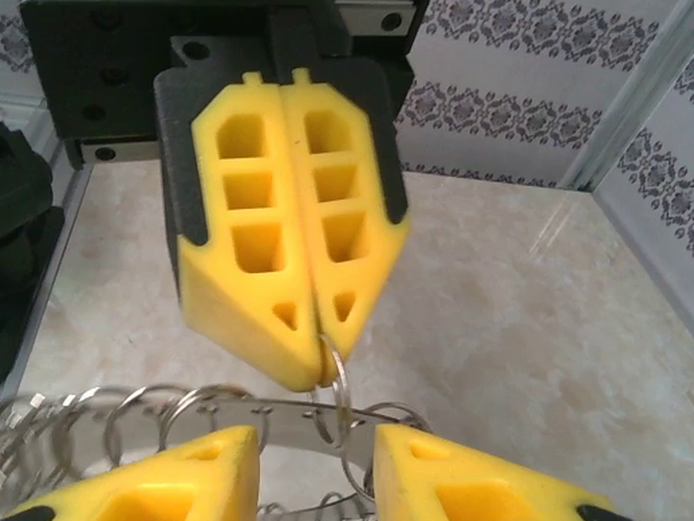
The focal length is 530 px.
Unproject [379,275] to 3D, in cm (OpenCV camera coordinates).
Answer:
(0.7, 0.3, 11.3)

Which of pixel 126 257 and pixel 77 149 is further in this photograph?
pixel 126 257

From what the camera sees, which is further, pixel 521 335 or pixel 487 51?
pixel 487 51

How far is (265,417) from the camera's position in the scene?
0.129 metres

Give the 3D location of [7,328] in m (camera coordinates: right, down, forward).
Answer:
(-0.282, 0.057, 0.419)

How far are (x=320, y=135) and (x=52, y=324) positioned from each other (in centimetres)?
41.0

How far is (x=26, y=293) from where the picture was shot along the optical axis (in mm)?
444

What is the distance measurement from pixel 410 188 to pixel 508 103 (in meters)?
0.205

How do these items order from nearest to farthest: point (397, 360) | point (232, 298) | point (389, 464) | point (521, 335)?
point (389, 464) < point (232, 298) < point (397, 360) < point (521, 335)

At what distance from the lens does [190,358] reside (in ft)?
1.481

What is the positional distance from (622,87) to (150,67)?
2.697 ft

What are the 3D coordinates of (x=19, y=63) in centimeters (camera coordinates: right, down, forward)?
(-40.4, -24.3, 61.8)

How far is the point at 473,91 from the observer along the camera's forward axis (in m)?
0.753

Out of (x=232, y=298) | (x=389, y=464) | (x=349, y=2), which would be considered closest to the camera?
(x=389, y=464)

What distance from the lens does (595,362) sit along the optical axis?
0.573m

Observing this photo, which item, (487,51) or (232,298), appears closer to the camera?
(232,298)

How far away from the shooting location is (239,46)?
0.396 feet

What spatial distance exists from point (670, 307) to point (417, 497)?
0.721m

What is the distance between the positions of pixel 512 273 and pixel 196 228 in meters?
0.586

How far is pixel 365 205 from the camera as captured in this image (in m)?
0.115

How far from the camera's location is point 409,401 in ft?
1.570

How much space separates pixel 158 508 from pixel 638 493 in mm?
516

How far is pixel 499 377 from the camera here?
0.526m
